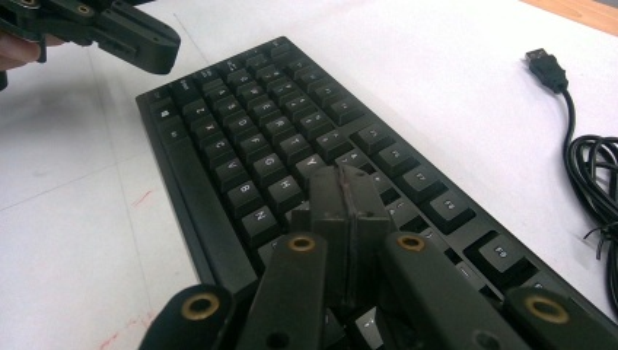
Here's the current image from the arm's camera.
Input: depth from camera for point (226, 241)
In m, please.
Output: Maybe 0.148 meters.
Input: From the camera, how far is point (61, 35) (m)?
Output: Estimated at 0.173 meters.
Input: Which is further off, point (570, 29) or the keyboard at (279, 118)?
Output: Point (570, 29) is the farther one.
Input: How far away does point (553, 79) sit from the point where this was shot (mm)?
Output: That's 221 millimeters.
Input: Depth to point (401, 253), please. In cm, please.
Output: The camera is 6.8 centimeters from point (401, 253).
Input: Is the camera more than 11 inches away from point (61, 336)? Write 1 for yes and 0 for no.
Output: 0
